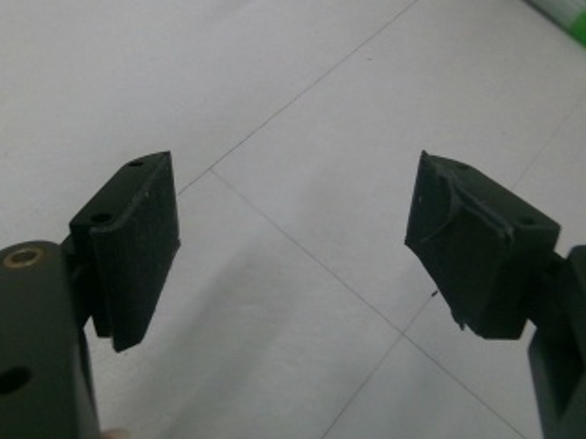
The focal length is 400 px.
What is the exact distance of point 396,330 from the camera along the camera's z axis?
5.19 inches

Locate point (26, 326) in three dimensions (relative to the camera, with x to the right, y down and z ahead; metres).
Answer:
(-0.040, 0.016, 0.057)

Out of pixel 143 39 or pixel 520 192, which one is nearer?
pixel 520 192

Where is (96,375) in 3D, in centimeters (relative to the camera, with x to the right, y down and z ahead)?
(-6.0, 4.8, 11.7)

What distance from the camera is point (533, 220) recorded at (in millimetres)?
78

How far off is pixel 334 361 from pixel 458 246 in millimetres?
58

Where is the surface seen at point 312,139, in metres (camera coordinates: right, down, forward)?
(0.008, -0.033, 0.166)

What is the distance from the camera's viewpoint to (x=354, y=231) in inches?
5.80

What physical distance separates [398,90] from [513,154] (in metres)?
0.05

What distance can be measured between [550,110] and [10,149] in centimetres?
22.8

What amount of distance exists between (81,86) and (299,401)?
15.7 centimetres

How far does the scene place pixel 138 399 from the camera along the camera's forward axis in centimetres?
11.5

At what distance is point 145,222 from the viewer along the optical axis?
0.279 feet

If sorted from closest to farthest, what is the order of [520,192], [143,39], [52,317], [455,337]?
[52,317] → [455,337] → [520,192] → [143,39]

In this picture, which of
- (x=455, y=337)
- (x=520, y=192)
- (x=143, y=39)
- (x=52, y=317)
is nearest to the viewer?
(x=52, y=317)

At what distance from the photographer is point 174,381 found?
11.8cm

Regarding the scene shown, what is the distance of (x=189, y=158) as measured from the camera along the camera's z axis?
157 mm

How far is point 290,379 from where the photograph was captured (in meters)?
0.12

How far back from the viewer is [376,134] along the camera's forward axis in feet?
0.55

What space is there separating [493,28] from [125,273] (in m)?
0.21

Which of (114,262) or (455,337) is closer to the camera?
(114,262)

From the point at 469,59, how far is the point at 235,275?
14.9cm

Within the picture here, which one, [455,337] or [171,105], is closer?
[455,337]
